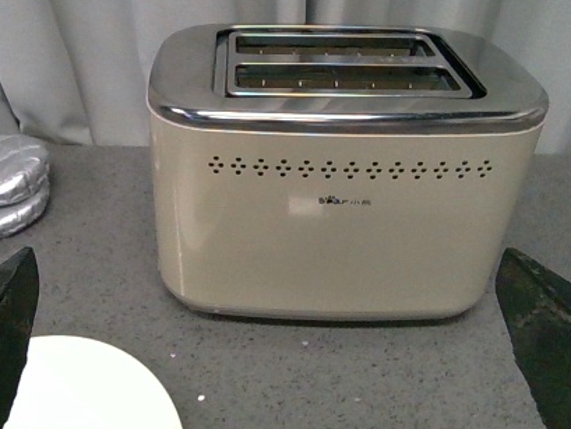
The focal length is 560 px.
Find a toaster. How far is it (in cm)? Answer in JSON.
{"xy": [339, 166], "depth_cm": 32.8}
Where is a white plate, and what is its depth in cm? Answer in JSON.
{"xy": [85, 390], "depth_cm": 35.8}
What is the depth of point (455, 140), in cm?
31.9
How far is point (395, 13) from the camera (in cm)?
59.3
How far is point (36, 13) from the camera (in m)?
0.540
